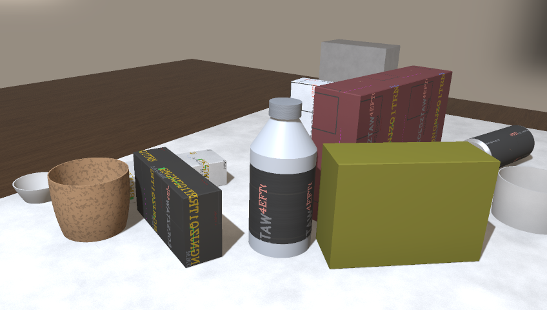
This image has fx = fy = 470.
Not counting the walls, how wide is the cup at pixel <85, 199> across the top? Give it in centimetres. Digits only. 7
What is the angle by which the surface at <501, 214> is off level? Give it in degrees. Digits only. 87
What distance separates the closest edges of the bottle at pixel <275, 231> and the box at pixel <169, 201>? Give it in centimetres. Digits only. 3
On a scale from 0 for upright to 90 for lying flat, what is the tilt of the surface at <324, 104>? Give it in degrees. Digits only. 0
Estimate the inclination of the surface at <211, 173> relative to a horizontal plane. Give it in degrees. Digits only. 90
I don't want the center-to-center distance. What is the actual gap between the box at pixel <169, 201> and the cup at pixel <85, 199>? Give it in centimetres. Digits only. 1
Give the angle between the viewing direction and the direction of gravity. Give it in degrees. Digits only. 70
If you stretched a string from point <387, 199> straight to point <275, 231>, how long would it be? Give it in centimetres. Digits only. 11
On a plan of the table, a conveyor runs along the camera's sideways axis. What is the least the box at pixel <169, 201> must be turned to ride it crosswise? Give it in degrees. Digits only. 34
